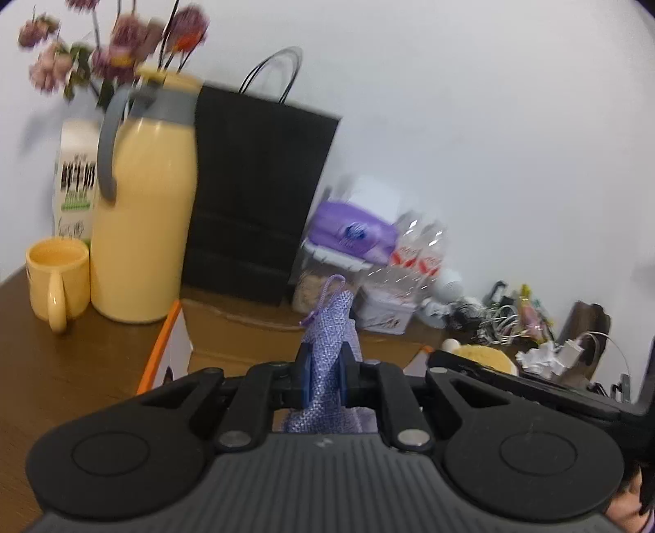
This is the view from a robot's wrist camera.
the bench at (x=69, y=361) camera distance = 23.9 centimetres
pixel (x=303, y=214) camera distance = 47.5 centimetres
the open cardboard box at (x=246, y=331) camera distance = 34.4 centimetres
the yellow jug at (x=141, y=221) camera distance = 30.1 centimetres
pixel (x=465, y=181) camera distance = 62.0 centimetres
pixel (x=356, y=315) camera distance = 56.3 centimetres
